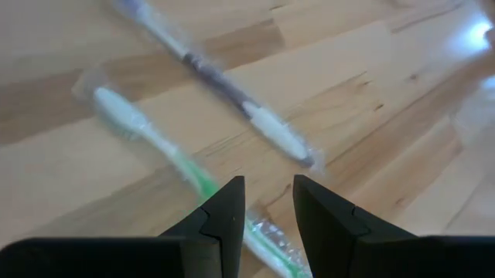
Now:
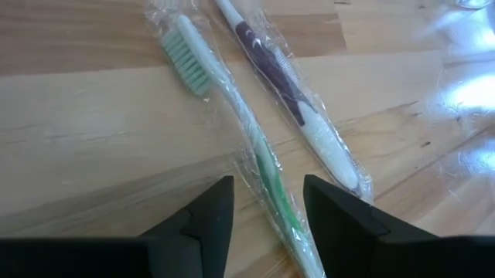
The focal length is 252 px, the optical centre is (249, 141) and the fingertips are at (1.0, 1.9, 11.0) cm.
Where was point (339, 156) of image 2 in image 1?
[286, 137]
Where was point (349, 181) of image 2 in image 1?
[300, 154]
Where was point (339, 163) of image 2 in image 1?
[287, 143]
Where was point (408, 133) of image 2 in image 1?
[360, 101]
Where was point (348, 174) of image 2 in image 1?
[298, 150]
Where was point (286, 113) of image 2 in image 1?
[235, 112]
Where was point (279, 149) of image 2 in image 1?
[234, 141]
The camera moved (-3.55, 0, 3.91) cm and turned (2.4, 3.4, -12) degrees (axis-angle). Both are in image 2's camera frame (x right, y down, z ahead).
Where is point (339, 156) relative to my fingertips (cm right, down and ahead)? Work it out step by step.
Match in image 1: (286, 137)
Lens distortion: small
Without the rotation = (286, 137) rotated by (-2.4, -3.4, 12) degrees = (270, 154)
Shift in x = 270 - 339 = -69 px
Pixels from centre = 270 - 249 = 21 px
Depth = (focal length × move right - pixels from centre × move ahead) / shift = (252 × (-3.55) - 21 × 3.91) / (-69) = (-894.6 - 82.11) / (-69) = -976.71 / (-69) = 14.2 cm
Right of the camera = (x - centre x) × depth / focal length = (339 - 249) × 14.2 / 252 = 5.1 cm
Down from the camera = (y - centre y) × depth / focal length = (156 - 141) × 14.2 / 252 = 0.8 cm
From the fingertips = (right, down, depth) - fingertips = (5.1, 0.8, 14.2) - (1.0, 1.9, 11.0) = (4.1, -1.1, 3.2) cm
Between the fingers? no
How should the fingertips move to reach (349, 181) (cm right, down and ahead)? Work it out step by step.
Match in image 1: (300, 154)
Lens distortion: small
Without the rotation = (300, 154) rotated by (-2.4, -3.4, 12) degrees = (280, 173)
Shift in x = 280 - 349 = -69 px
Pixels from centre = 280 - 249 = 31 px
Depth = (focal length × move right - pixels from centre × move ahead) / shift = (252 × (-3.55) - 31 × 3.91) / (-69) = (-894.6 - 121.21) / (-69) = -1015.81 / (-69) = 14.7 cm
Right of the camera = (x - centre x) × depth / focal length = (349 - 249) × 14.7 / 252 = 5.8 cm
Down from the camera = (y - centre y) × depth / focal length = (181 - 141) × 14.7 / 252 = 2.3 cm
From the fingertips = (right, down, depth) - fingertips = (5.8, 2.3, 14.7) - (1.0, 1.9, 11.0) = (4.8, 0.4, 3.7) cm
Between the fingers? no
